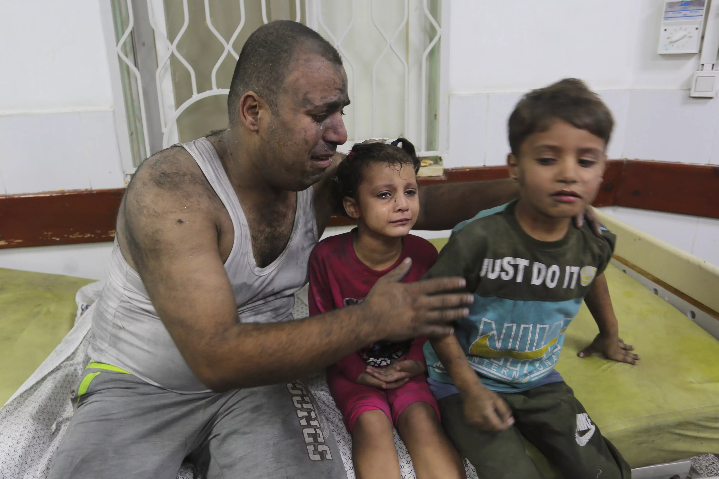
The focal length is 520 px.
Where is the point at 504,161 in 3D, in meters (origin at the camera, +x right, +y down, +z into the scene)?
(0.63, -0.34, 2.30)

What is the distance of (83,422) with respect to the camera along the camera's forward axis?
1134 millimetres

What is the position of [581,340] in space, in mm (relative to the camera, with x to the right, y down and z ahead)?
(665, 305, 1607)

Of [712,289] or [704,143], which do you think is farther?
[704,143]

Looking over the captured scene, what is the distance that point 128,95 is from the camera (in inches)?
76.5

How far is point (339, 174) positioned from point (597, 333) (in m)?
0.92

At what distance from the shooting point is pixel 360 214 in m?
1.35

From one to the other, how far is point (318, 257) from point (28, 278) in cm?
126

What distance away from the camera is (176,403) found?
122 cm

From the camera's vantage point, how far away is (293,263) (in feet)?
4.46

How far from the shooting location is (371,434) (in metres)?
1.18

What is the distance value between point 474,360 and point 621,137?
5.33 feet

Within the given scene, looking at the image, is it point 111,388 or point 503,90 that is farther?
point 503,90

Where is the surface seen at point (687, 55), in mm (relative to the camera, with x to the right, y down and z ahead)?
(1327, -749, 2165)

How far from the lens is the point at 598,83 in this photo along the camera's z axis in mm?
2282

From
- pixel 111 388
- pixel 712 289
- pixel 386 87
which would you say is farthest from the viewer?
pixel 386 87

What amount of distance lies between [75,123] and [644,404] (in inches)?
80.7

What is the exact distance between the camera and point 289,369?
0.99m

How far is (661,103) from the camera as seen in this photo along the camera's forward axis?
2260 mm

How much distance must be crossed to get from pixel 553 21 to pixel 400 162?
130 cm

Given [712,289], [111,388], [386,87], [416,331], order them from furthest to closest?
[386,87] > [712,289] > [111,388] > [416,331]

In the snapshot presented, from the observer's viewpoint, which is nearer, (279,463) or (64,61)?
(279,463)

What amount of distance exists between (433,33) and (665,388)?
1498 mm
